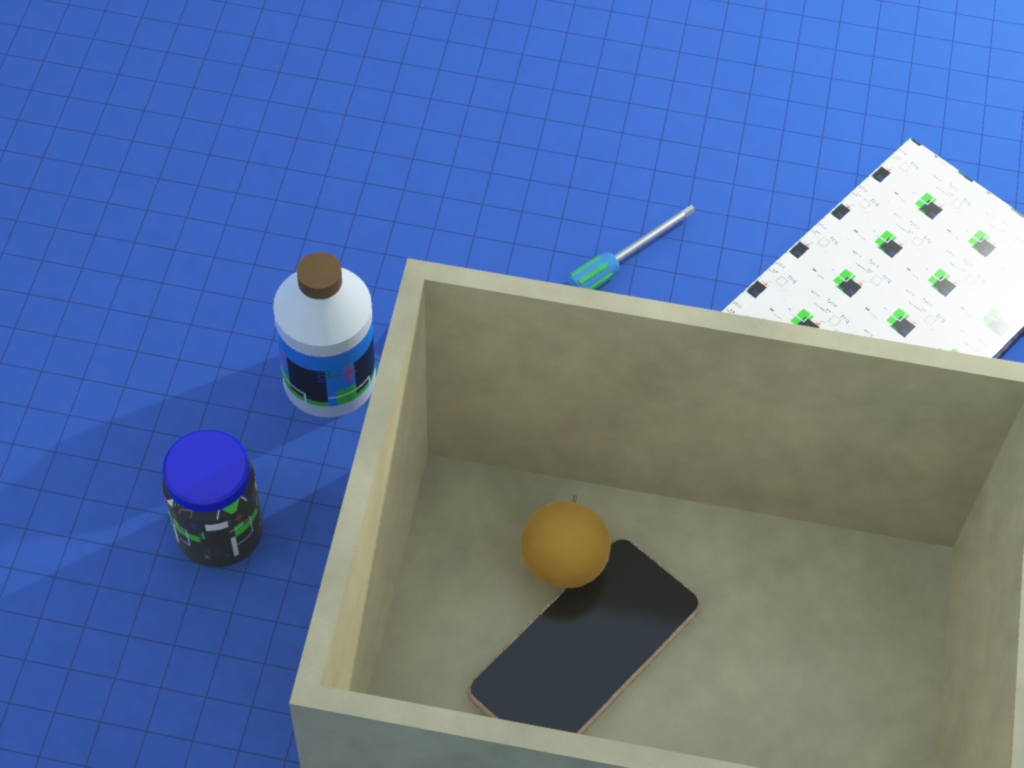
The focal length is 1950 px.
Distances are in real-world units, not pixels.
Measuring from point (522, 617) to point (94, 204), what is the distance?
18.67 inches

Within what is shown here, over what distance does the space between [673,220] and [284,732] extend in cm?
49.2

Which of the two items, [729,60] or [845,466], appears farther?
[729,60]

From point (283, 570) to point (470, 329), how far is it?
230mm

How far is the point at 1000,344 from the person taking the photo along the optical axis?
1.432m

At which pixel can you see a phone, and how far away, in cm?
[587,645], 130.1 cm

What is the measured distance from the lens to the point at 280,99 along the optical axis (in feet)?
5.098

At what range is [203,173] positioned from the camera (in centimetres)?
151.3

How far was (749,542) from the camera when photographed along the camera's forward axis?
135.4 centimetres

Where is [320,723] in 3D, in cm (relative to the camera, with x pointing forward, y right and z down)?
(106.7, -10.5, 18.6)

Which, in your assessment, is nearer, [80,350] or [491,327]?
[491,327]

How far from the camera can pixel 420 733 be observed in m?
1.052

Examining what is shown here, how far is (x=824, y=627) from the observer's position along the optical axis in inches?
52.02

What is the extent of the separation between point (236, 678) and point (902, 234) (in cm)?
60.1

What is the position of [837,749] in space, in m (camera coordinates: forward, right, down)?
(1.276, 0.213, 0.239)

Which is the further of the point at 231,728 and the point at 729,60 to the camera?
the point at 729,60

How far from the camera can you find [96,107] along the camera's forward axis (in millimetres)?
1544

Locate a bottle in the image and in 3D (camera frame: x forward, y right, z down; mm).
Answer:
(325, 337), at (1318, -126, -31)

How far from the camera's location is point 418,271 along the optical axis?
120.2cm
